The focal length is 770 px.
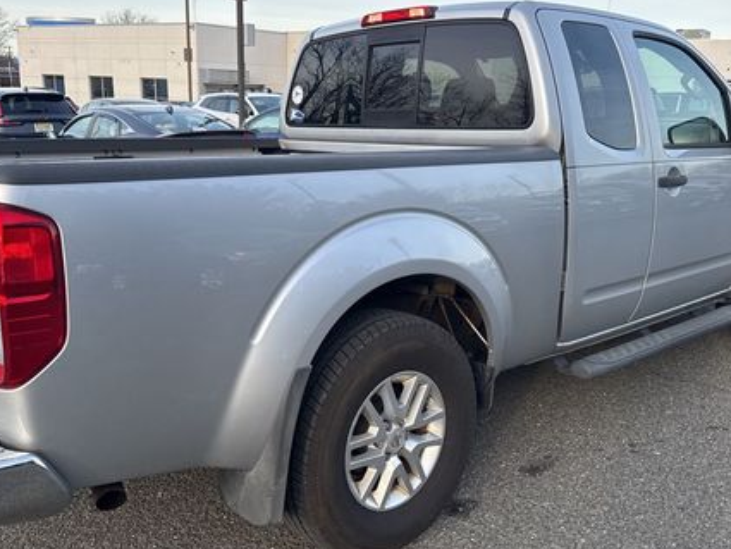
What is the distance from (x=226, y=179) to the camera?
7.14ft

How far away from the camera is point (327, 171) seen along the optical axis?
2.45m

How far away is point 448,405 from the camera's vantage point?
289 cm

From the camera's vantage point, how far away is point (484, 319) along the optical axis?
10.0 feet

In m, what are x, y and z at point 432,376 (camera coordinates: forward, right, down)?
(2.80, 0.24, 0.37)

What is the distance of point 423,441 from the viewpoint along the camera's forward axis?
9.31 ft

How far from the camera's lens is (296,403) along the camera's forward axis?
239 centimetres

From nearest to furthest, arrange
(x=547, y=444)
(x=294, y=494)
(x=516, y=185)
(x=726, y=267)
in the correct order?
(x=294, y=494) < (x=516, y=185) < (x=547, y=444) < (x=726, y=267)

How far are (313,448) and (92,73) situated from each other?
2327 inches

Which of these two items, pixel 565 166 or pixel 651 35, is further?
pixel 651 35

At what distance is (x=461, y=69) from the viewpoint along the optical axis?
3.61 m

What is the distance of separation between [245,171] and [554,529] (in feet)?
6.01

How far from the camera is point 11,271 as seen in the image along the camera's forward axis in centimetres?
189

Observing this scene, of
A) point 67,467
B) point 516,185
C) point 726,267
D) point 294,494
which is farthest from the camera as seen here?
point 726,267

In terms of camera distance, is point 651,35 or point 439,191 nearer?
point 439,191

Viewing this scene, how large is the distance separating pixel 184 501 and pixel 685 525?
6.50 ft

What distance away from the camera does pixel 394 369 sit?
8.71 ft

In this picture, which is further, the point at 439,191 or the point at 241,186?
the point at 439,191

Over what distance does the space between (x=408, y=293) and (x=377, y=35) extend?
1655 millimetres

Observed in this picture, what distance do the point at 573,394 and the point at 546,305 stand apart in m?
1.25

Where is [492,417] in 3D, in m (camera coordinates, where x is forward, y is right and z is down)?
(4.03, 0.66, 0.74)

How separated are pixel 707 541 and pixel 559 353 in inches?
38.9

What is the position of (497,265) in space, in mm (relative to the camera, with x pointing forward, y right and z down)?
(3010, 512, -33)
